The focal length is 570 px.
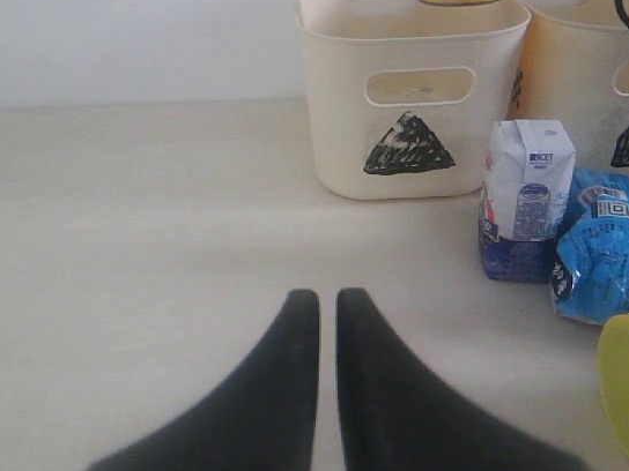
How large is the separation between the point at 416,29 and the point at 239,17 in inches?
7.69

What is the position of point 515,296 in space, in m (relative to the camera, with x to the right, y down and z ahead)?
(0.135, 0.041, 0.384)

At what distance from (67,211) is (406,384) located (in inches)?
18.89

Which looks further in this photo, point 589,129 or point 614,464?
point 589,129

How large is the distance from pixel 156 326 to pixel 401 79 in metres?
0.280

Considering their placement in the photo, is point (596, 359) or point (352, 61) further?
point (352, 61)

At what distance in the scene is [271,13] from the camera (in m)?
0.619

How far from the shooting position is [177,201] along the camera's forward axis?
50.5 centimetres

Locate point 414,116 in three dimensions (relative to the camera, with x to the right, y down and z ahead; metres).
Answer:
(0.076, -0.091, 0.426)

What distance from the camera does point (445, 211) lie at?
0.469 meters

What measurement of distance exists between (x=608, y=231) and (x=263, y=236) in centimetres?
24.9

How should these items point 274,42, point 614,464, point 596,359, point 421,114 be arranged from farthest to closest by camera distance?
point 274,42 > point 421,114 > point 596,359 > point 614,464

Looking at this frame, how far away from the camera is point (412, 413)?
71 millimetres

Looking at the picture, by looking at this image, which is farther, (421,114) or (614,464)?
(421,114)

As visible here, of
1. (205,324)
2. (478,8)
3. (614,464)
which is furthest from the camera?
(478,8)

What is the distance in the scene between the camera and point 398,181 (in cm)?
46.7

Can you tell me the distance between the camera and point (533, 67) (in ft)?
1.457

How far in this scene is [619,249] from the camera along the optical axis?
312 millimetres

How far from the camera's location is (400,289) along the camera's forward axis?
39.6 cm

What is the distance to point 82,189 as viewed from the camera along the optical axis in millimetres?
531

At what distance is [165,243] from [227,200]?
0.072 meters

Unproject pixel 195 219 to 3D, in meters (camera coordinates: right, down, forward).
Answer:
(-0.099, -0.013, 0.480)

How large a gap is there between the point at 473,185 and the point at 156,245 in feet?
0.867
